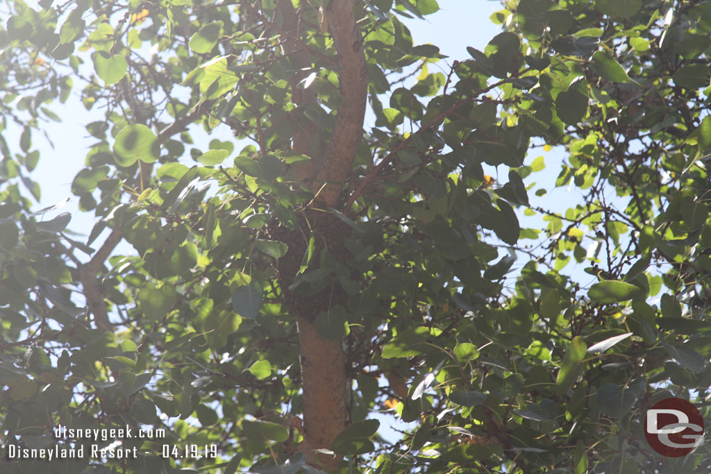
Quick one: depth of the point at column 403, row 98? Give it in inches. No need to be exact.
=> 48 in
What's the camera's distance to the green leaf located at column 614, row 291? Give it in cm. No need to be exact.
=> 104 cm
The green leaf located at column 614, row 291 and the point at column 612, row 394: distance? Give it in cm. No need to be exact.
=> 13 cm
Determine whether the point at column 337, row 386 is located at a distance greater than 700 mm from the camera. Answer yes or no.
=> yes
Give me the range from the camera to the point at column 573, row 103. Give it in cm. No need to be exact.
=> 111 cm
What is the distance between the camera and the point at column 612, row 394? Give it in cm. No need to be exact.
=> 101 cm
